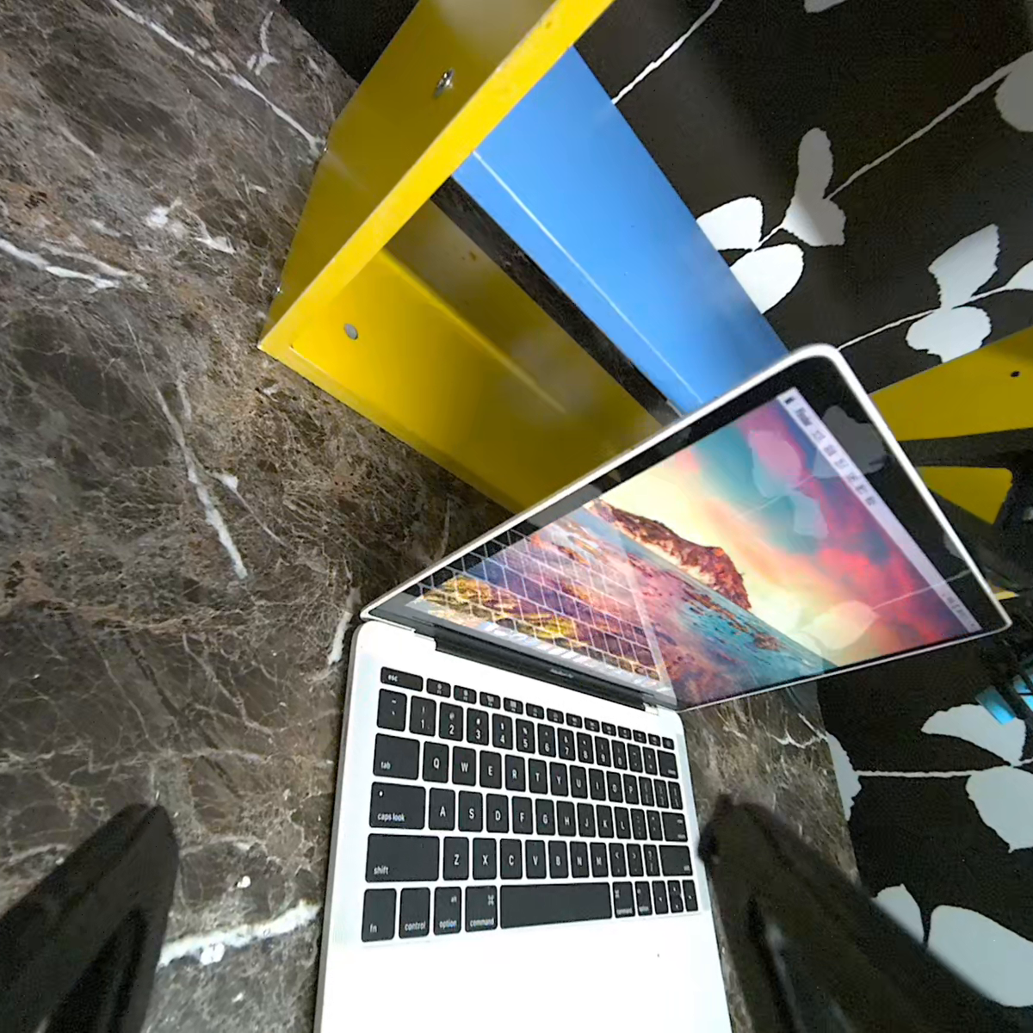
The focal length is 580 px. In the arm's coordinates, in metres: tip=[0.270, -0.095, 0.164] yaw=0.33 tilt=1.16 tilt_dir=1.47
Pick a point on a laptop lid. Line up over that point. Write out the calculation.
Laptop lid: at (757, 557)
Going straight down, the gripper lands at: (128, 843)
Offset right in the picture ~ 0.165 m
Offset up in the picture ~ 0.094 m
Picture right, in the arm's axes = (cos(yaw), sin(yaw)) = (cos(0.33), sin(0.33)) = (0.946, 0.324)
Picture up, in the arm's axes = (-sin(yaw), cos(yaw)) = (-0.324, 0.946)
Move = offset right * picture right + offset up * picture up = 0.165 * (0.946, 0.324) + 0.094 * (-0.324, 0.946) = (0.126, 0.142) m
New position = tip + move = (0.270, -0.095) + (0.126, 0.142) = (0.396, 0.047) m
Distance to move = sqrt(0.126**2 + 0.142**2) = 0.190 m
Lined up before the move (within 0.02 m)? 0.190 >= 0.02, so no
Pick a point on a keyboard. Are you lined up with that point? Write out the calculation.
Keyboard: at (527, 805)
Going straight down, the gripper lands at: (128, 843)
Offset right in the picture ~ 0.197 m
Offset up in the picture ~ 0.018 m
Picture right, in the arm's axes = (cos(yaw), sin(yaw)) = (cos(0.33), sin(0.33)) = (0.946, 0.324)
Picture up, in the arm's axes = (-sin(yaw), cos(yaw)) = (-0.324, 0.946)
Move = offset right * picture right + offset up * picture up = 0.197 * (0.946, 0.324) + 0.018 * (-0.324, 0.946) = (0.181, 0.081) m
New position = tip + move = (0.270, -0.095) + (0.181, 0.081) = (0.451, -0.014) m
Distance to move = sqrt(0.181**2 + 0.081**2) = 0.198 m
Lined up (within 0.02 m)? 0.198 >= 0.02, so no
